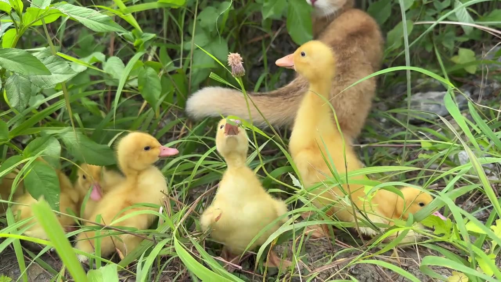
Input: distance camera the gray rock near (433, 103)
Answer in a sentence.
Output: The range from the camera to the gray rock near (433, 103) is 76.2 cm.
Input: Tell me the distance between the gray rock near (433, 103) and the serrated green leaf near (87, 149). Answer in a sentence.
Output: From the gray rock near (433, 103) to the serrated green leaf near (87, 149) it is 40.2 cm.
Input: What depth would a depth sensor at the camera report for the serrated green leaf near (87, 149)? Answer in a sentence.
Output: In this image, the depth of the serrated green leaf near (87, 149) is roughly 59.3 cm.
